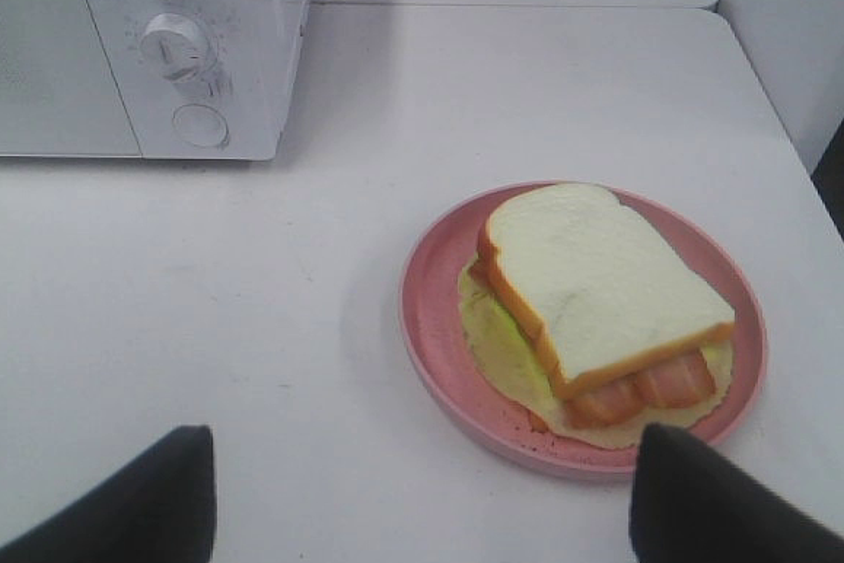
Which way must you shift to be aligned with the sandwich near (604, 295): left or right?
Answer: right
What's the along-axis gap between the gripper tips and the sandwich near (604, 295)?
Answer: 26.5cm
